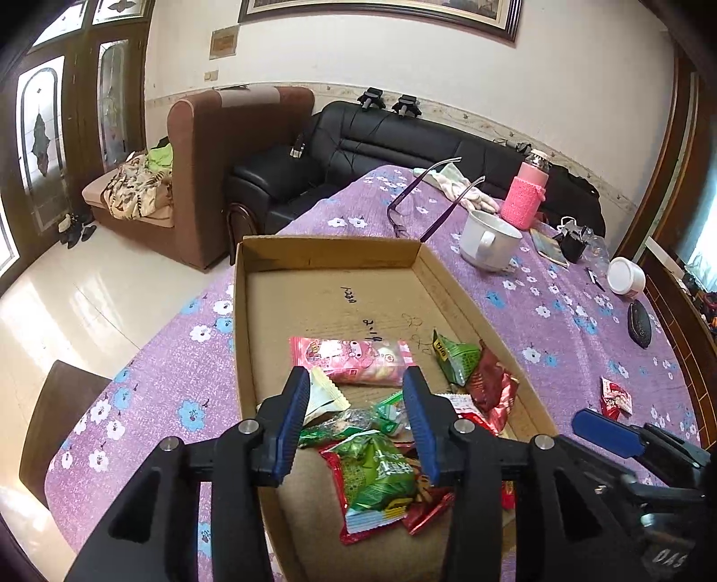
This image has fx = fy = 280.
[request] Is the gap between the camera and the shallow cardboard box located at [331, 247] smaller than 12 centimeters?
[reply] Nope
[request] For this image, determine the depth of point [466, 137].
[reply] 123.7 centimeters
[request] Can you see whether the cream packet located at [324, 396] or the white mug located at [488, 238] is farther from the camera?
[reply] The white mug
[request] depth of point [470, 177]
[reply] 126.8 centimeters
